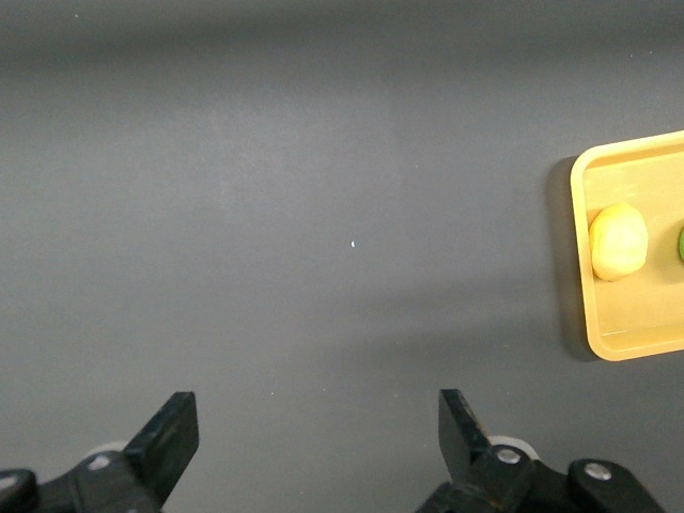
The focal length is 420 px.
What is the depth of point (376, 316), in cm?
52.5
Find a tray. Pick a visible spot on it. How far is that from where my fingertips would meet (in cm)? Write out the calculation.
Where the fingertips would meet: at (319, 417), depth ~ 16.4 cm
Tray: at (635, 312), depth ~ 52.1 cm
Forward = object depth - fingertip depth = 52.1 - 16.4 = 35.7 cm
Right of the fingertips ~ 37.9 cm
Down from the fingertips ~ 0.3 cm
Total distance = sqrt(forward**2 + right**2 + down**2) = sqrt(35.7**2 + 37.9**2 + 0.3**2) = 52.1 cm
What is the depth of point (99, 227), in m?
0.507
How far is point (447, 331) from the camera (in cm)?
52.8
